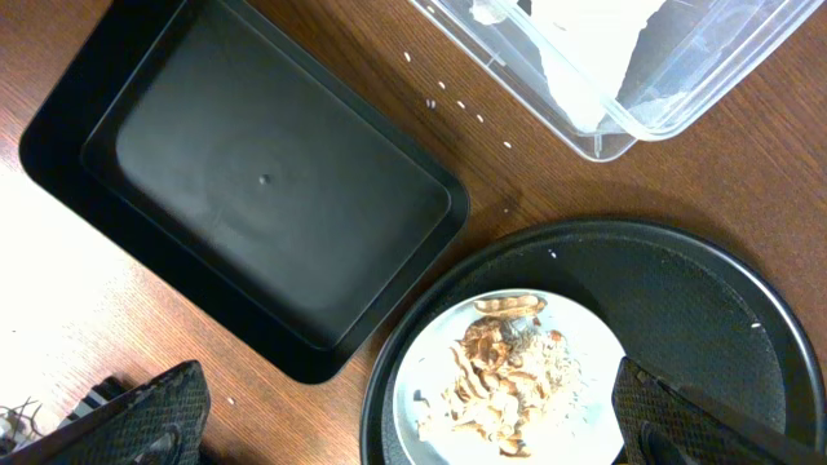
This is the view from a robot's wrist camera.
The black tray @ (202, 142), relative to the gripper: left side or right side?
left
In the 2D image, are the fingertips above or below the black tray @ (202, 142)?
below
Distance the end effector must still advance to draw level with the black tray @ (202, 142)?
24.9 cm
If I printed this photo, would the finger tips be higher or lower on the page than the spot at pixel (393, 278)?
lower
